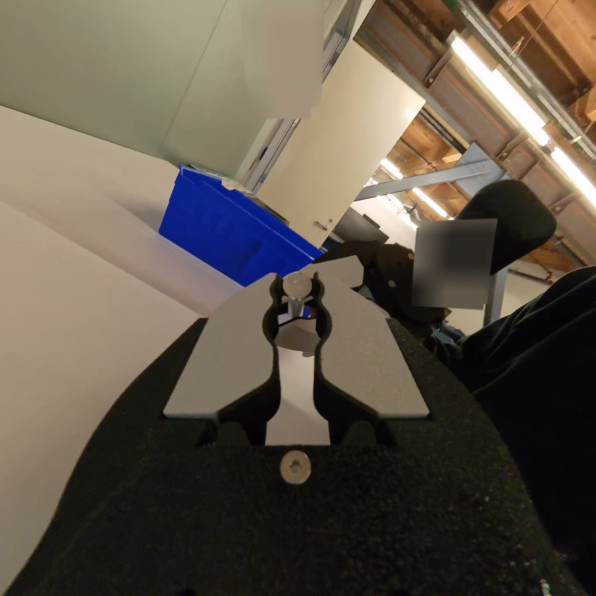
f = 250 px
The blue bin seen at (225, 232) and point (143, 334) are 20 cm apart.
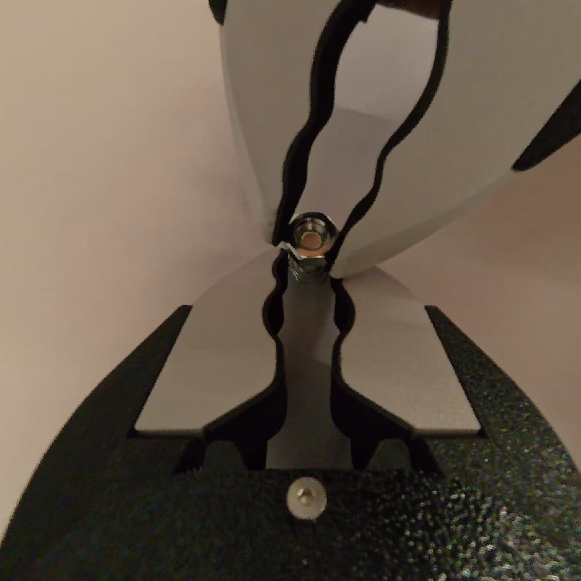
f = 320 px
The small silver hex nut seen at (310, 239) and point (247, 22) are 6 cm apart.
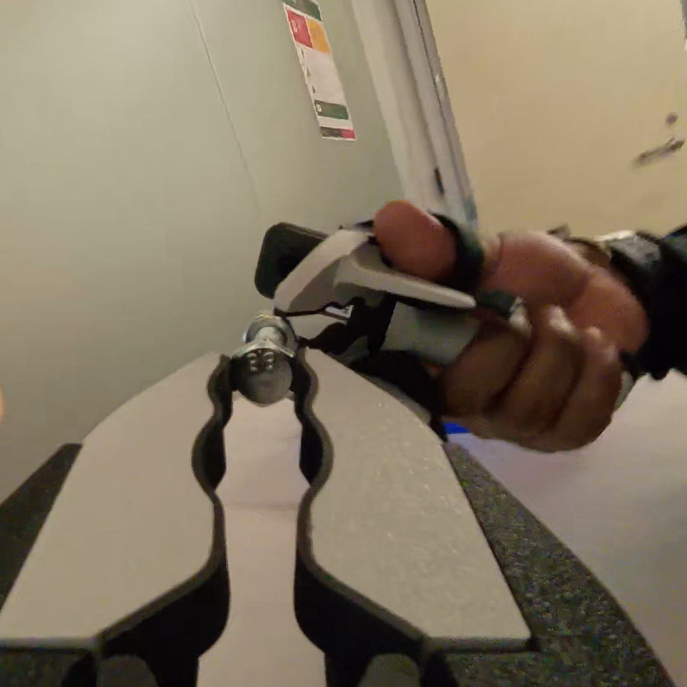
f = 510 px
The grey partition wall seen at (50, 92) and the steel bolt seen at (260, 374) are 84 cm apart.
